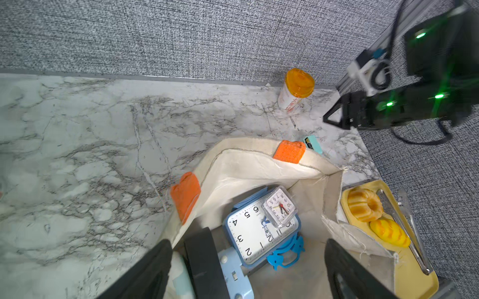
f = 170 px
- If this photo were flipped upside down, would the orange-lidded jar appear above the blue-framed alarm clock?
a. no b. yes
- a.
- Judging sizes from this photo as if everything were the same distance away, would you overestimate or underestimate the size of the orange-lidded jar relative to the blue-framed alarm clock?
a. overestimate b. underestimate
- b.
